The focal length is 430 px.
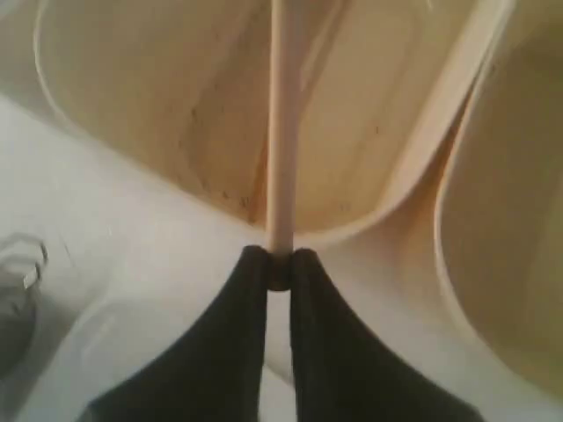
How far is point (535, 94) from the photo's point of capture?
0.31 metres

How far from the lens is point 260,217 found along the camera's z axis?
0.995ft

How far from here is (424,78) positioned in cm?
32.2

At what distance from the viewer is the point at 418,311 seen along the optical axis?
28.7 centimetres

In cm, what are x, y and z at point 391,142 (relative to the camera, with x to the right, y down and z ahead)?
(7.9, -3.5, 31.0)

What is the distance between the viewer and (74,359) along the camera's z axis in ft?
0.95

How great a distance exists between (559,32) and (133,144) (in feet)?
1.04

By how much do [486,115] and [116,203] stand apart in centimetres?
27.4

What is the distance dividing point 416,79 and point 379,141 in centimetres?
5.6

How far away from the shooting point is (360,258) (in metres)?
0.30

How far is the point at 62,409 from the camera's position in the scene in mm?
282

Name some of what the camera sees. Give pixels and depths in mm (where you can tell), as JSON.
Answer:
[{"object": "square bin", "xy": [501, 221], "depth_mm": 284}, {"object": "triangle bin", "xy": [133, 132]}, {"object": "wooden chopstick", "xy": [283, 132]}]

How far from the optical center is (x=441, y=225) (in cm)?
28.8

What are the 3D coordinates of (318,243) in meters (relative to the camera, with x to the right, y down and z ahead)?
(0.026, 0.036, 0.298)

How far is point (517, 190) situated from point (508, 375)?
4.66 inches
